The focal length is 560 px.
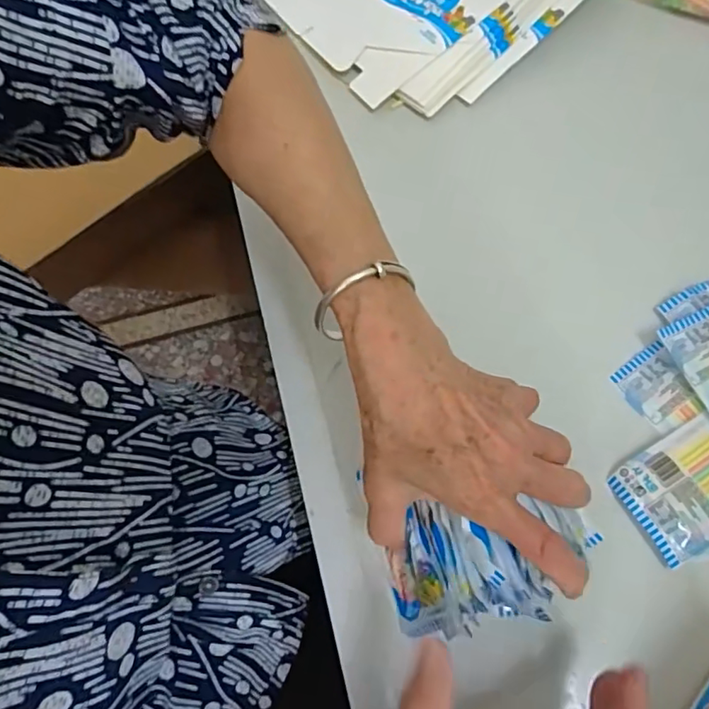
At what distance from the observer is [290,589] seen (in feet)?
1.282

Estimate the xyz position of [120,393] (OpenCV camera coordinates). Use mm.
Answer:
(-113, 20, 290)

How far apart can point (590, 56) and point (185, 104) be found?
457mm

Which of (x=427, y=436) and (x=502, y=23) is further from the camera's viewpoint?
(x=502, y=23)

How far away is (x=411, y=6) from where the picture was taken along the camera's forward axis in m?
0.485

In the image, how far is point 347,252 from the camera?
269mm

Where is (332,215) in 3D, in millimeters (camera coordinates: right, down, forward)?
(-9, -65, 270)

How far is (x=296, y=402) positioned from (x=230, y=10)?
221 mm

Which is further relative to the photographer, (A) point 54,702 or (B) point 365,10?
(B) point 365,10

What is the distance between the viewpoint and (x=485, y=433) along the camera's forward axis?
0.262 meters

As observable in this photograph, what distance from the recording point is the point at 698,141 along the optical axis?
55.1 cm

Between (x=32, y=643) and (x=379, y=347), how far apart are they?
0.587ft

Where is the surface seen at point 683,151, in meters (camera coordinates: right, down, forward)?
(0.349, -0.214, 0.563)

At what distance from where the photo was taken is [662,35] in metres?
0.510

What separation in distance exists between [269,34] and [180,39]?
45 mm

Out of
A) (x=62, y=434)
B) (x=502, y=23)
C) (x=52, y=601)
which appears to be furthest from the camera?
(x=502, y=23)

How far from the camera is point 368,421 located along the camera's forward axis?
261 millimetres

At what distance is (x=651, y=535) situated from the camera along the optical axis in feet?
1.030

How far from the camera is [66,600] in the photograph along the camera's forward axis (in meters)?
0.231

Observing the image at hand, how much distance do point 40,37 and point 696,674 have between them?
0.435 meters

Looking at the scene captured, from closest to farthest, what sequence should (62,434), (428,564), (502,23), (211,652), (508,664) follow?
(62,434)
(428,564)
(508,664)
(211,652)
(502,23)
